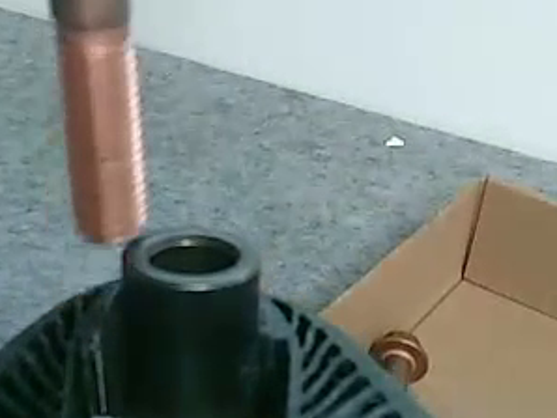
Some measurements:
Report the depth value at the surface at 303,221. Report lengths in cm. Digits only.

40.3

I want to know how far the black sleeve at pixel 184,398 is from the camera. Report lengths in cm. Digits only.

11.3

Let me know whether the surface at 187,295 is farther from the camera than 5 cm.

Yes.

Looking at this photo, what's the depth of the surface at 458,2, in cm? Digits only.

46.2

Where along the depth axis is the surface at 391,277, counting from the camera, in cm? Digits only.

30.3

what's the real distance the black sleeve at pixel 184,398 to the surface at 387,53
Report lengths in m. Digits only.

0.407

